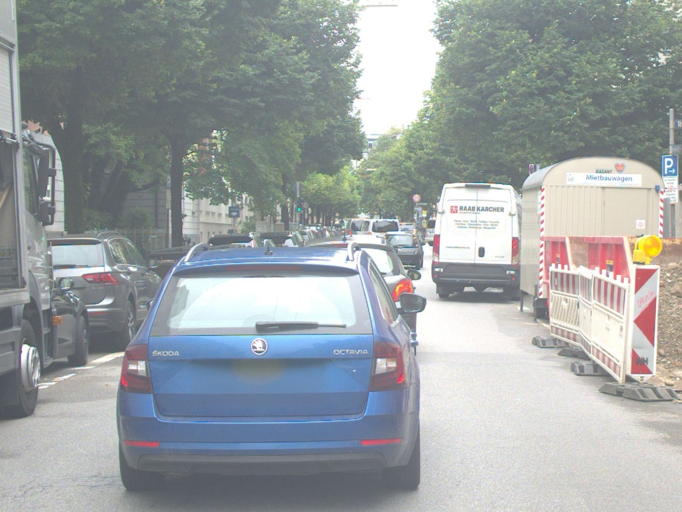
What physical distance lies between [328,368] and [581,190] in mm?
18823

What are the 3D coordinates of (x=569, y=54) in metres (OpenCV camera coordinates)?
(5.85, -5.13, 38.60)

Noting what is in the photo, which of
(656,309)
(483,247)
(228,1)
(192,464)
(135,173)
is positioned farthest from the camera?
(135,173)

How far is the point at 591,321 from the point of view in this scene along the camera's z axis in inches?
744

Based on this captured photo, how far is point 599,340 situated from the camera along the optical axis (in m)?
17.4

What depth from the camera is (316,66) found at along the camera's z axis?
116 feet

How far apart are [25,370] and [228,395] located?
16.2 ft

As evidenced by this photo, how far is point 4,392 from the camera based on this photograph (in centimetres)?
1246

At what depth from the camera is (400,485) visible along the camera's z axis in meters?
8.48

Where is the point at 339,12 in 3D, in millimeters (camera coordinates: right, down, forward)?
(-24, -5818, 36325)

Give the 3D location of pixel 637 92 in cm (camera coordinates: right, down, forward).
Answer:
(773, -422, 3928)

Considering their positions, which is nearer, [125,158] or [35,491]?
[35,491]

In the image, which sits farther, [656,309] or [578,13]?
[578,13]

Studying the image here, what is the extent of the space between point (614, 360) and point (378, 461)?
7374 mm

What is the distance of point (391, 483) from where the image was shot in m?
8.04

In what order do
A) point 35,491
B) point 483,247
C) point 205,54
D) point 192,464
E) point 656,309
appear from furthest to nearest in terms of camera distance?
point 483,247 > point 205,54 > point 656,309 > point 35,491 > point 192,464

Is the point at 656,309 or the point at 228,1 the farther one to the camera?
the point at 228,1

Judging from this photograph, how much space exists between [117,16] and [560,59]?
17.8 meters

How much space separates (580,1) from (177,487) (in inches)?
1272

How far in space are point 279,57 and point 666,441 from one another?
24.7 metres

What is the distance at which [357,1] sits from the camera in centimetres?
3701

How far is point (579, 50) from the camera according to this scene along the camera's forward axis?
1543 inches

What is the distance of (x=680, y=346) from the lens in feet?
51.6
